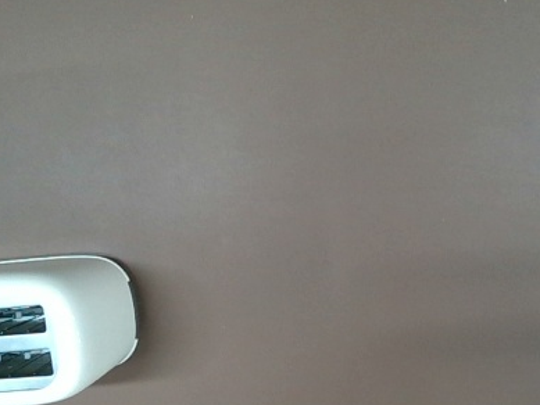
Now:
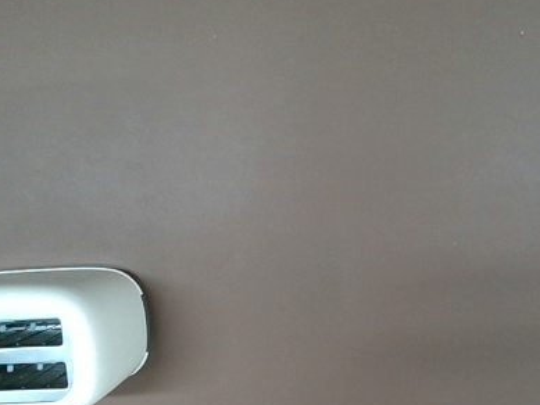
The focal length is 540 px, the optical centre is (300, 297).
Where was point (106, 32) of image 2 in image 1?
[82, 16]
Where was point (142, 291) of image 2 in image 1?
[129, 278]
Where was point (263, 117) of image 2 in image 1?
[244, 97]
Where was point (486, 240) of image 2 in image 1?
[475, 215]
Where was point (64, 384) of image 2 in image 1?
[49, 372]
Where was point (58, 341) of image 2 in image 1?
[42, 329]
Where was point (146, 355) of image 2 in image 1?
[136, 342]
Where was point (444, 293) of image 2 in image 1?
[435, 270]
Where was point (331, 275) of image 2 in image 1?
[319, 255]
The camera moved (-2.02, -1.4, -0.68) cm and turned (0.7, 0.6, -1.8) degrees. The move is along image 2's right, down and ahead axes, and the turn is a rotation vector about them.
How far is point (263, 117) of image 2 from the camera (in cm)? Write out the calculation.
Match in image 1: (244, 97)
Lens distortion: small
Without the rotation = (244, 97) rotated by (-0.7, -0.6, 1.8) degrees = (245, 103)
Parallax in x = 245 - 263 = -18 px
Pixels from centre = 245 - 300 = -55 px
Depth = (focal length * move right - pixels from centre * move ahead) / parallax = (540 * (-2.02) - (-55) * (-0.68)) / (-18) = (-1090.8 - 37.4) / (-18) = -1128.2 / (-18) = 62.7 cm
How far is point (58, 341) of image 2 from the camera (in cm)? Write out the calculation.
Match in image 1: (42, 329)
Lens distortion: small
Without the rotation = (42, 329) rotated by (-0.7, -0.6, 1.8) degrees = (34, 328)
Parallax in x = 34 - 58 = -24 px
Pixels from centre = 34 - 300 = -266 px
Depth = (focal length * move right - pixels from centre * move ahead) / parallax = (540 * (-2.02) - (-266) * (-0.68)) / (-24) = (-1090.8 - 180.88) / (-24) = -1271.68 / (-24) = 53.0 cm
